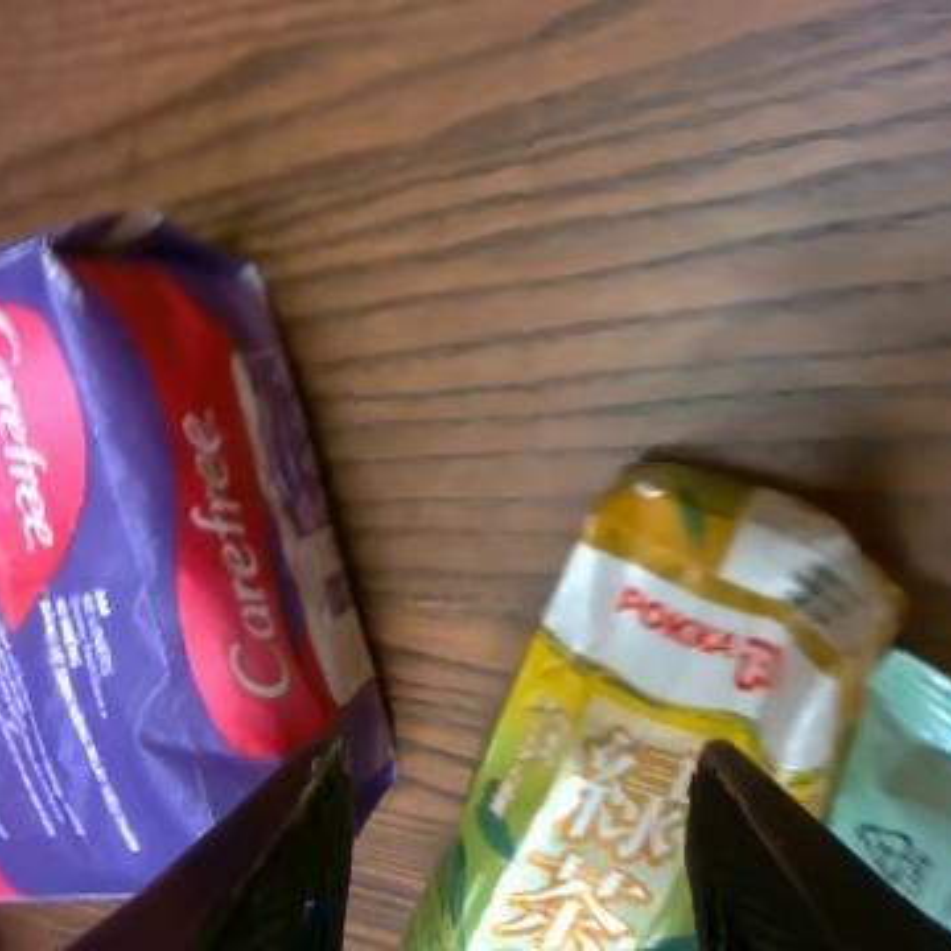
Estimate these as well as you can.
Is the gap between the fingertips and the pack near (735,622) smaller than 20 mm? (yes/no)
no
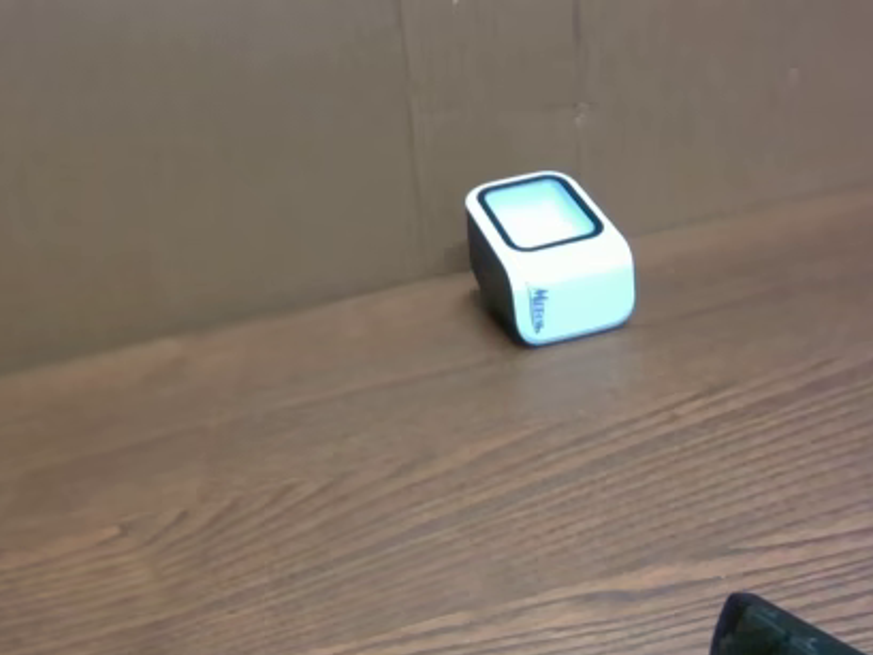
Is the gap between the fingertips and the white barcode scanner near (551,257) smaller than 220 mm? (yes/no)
no
